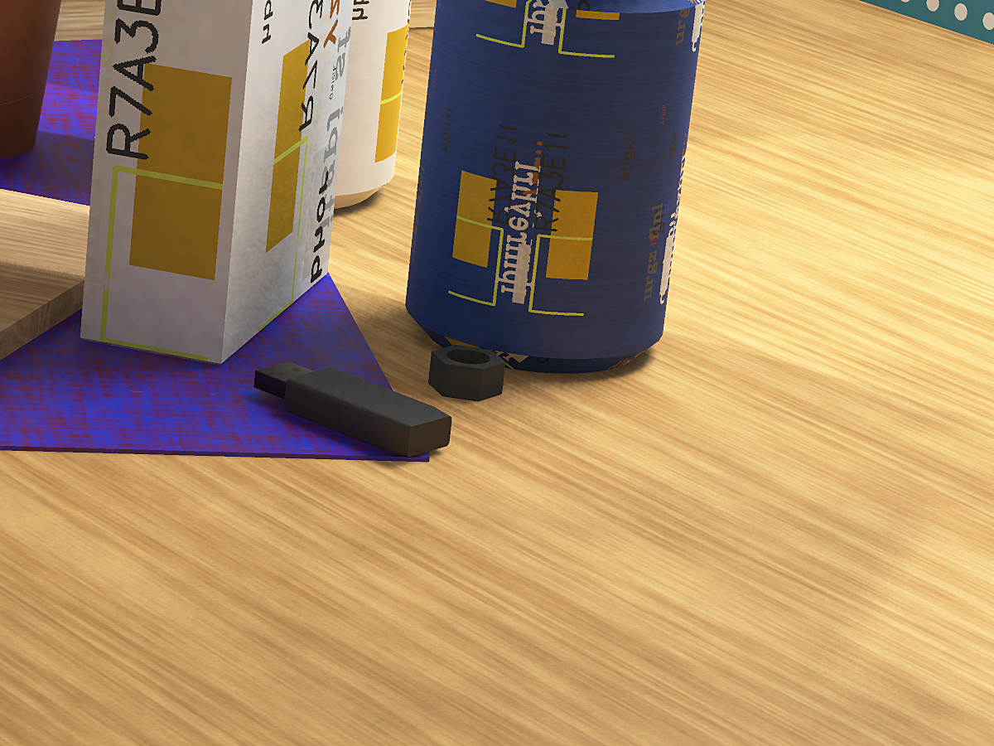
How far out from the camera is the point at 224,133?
86.7 centimetres

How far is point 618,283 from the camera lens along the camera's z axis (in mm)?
903

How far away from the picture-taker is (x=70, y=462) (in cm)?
81.4

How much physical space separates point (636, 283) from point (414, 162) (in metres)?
0.197

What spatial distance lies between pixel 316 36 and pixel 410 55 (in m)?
0.306

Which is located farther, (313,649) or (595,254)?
(595,254)

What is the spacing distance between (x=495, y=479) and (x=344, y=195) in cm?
20.7

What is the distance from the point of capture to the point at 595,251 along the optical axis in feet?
2.941

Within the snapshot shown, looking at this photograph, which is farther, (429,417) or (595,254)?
(595,254)

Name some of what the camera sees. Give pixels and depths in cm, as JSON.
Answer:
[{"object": "nut", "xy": [466, 373], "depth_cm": 88.2}]

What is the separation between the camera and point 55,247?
3.078 feet

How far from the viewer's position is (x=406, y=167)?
108.3 centimetres

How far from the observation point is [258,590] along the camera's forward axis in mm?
753

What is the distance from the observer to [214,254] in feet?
2.876

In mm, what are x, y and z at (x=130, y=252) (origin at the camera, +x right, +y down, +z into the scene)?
(-89, -29, 882)

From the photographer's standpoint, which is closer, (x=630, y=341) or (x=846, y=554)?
(x=846, y=554)

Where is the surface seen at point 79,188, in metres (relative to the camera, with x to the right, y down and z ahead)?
(-0.118, -0.052, 1.020)

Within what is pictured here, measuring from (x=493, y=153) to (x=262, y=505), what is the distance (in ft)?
0.435
